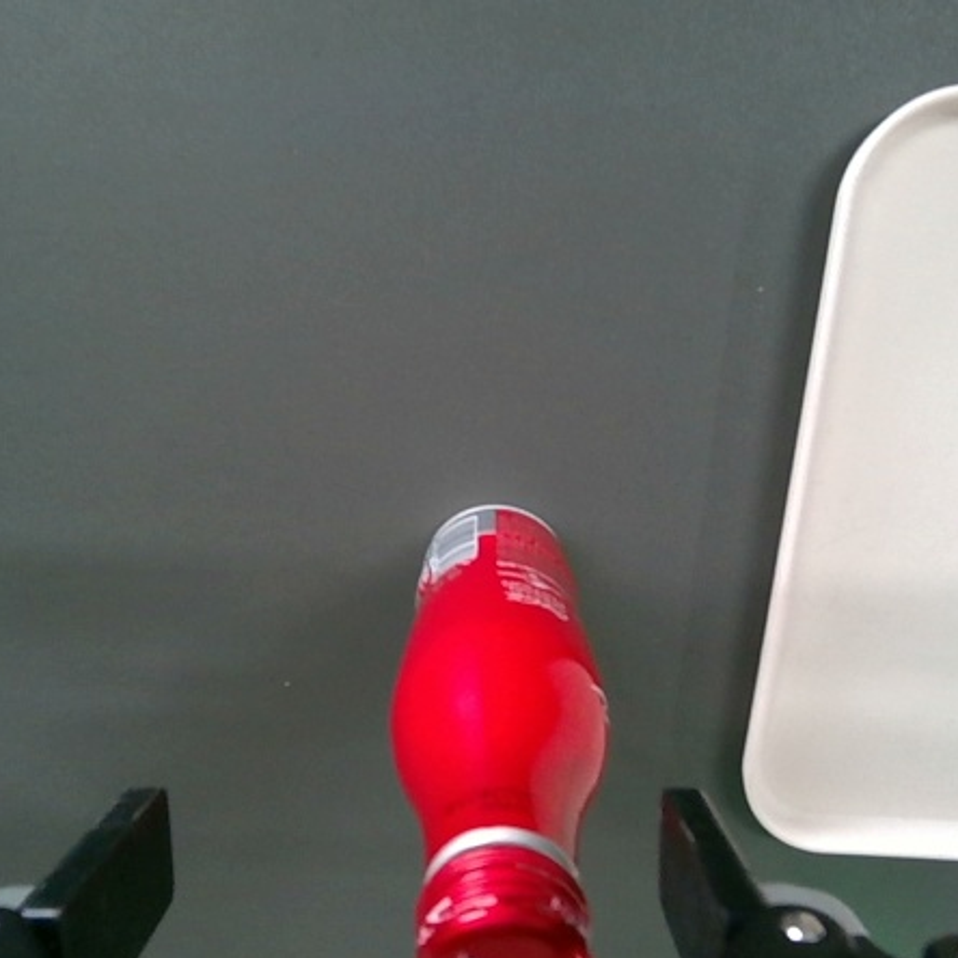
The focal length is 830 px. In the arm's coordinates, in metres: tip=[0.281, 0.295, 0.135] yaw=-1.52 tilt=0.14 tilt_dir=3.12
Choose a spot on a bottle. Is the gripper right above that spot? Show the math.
Bottle: at (499, 706)
Spot straight below the gripper: (412, 755)
Gap right in the picture ~ 0.018 m
Gap up in the picture ~ 0.009 m
Picture right, in the arm's axes = (cos(yaw), sin(yaw)) = (cos(-1.52), sin(-1.52)) = (0.051, -0.999)
Picture up, in the arm's axes = (-sin(yaw), cos(yaw)) = (0.999, 0.051)
Move = gap right * picture right + gap up * picture up = 0.018 * (0.051, -0.999) + 0.009 * (0.999, 0.051) = (0.010, -0.018) m
Goal = tip + move = (0.281, 0.295) + (0.010, -0.018) = (0.291, 0.277) m
Length of the move = sqrt(0.010**2 + (-0.018)**2) = 0.021 m
Lined up (within 0.02 m)? 0.021 >= 0.02, so no
